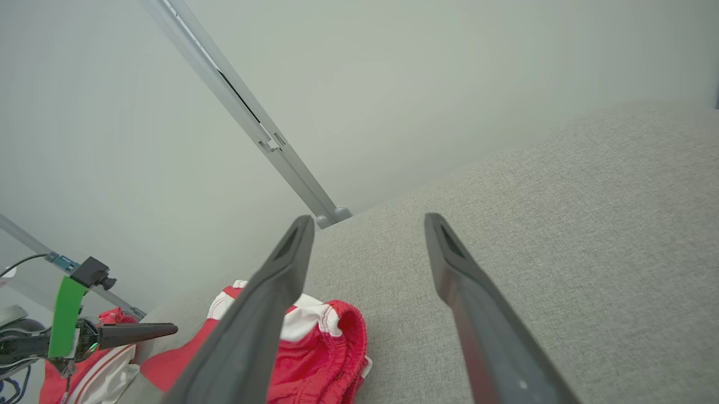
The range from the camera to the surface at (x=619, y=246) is 8.2 inches.
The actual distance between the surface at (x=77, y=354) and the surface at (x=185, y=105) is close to 21.8 inches.
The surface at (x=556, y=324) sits 7.5 inches from the camera.
